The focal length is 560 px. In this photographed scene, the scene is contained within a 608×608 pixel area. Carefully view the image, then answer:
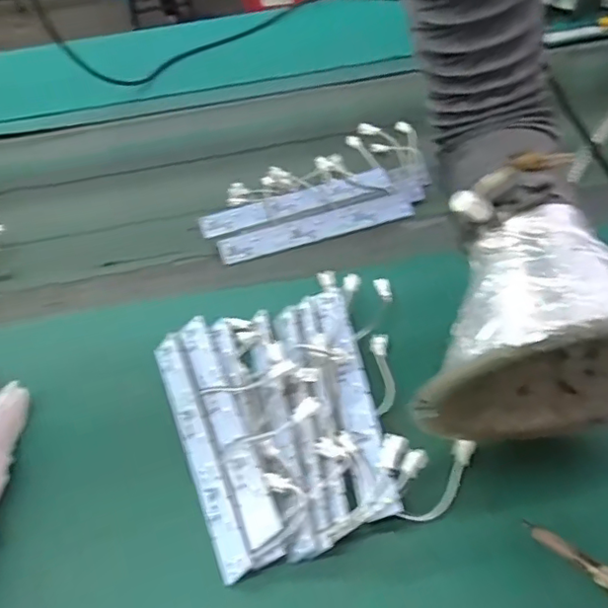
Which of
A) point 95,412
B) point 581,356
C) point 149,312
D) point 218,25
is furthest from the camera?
point 218,25

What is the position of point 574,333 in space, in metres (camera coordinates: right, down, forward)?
(0.115, 0.012, 0.240)

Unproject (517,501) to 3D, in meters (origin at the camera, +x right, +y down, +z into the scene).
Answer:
(0.139, 0.129, 0.367)

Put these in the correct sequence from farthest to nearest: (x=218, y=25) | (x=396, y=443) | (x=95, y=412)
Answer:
(x=218, y=25), (x=95, y=412), (x=396, y=443)

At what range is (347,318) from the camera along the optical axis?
45.4 cm

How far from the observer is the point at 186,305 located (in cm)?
51.9

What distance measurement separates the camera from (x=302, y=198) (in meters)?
0.57

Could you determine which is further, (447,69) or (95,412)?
(95,412)

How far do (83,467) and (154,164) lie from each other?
16.86 inches

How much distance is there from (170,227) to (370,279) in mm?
233

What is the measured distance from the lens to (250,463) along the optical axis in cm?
36.9

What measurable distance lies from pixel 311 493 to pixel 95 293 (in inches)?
11.56

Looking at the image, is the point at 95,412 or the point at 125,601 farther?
the point at 95,412

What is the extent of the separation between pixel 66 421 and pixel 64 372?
1.82 inches

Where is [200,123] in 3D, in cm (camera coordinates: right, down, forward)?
(-13.8, -24.2, 75.6)

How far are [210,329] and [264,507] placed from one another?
0.16m

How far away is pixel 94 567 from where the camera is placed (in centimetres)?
36.5

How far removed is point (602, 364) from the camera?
361mm

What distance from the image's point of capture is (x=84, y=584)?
1.168ft

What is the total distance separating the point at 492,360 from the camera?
0.863 ft

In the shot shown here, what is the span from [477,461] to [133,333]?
302 mm

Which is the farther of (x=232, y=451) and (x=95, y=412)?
(x=95, y=412)

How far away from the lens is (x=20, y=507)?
1.256ft
